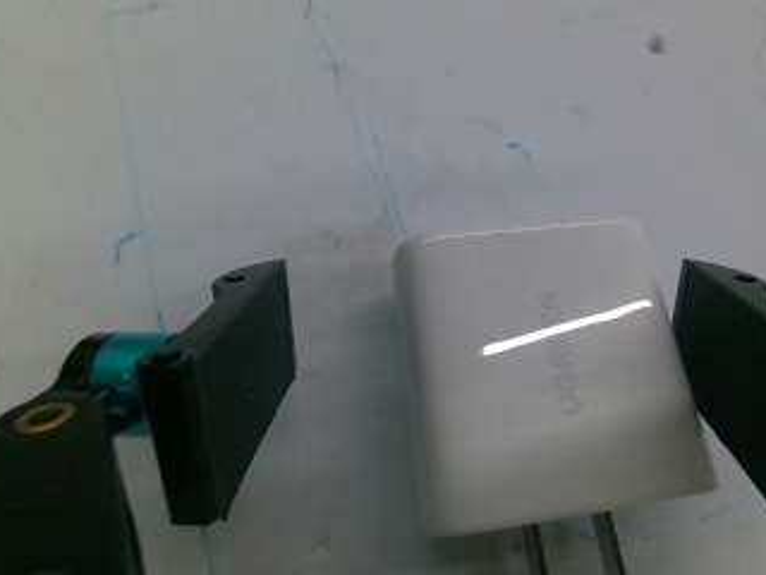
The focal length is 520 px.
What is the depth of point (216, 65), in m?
0.131
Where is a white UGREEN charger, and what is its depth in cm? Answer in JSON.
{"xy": [556, 434], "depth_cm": 8.5}
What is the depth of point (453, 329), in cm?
8.9
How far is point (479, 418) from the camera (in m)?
0.085
